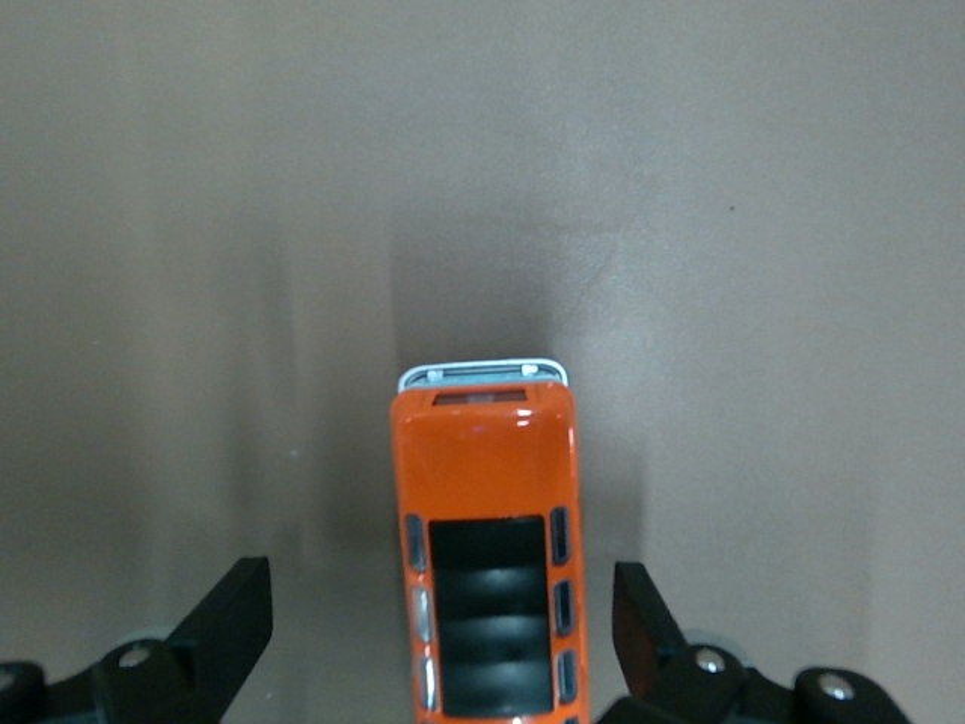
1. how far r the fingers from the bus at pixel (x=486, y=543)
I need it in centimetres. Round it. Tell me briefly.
Right now, the bus at pixel (x=486, y=543) is 3 centimetres from the gripper tips.
